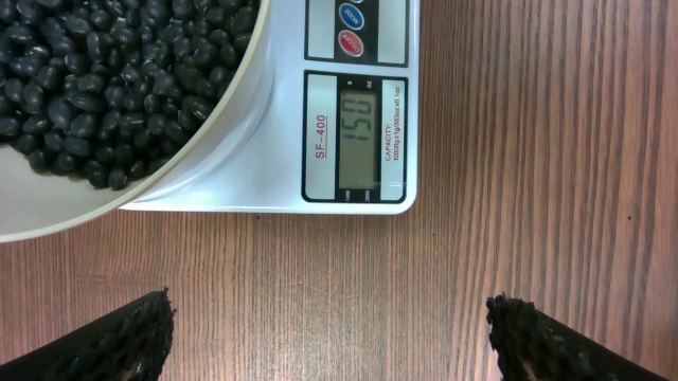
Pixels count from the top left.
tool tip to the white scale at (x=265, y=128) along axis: 10 centimetres
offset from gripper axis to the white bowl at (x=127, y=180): 9 centimetres to the left, 1 centimetre up
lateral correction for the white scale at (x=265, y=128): 4 centimetres to the left
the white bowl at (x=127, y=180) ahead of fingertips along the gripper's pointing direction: 6 centimetres
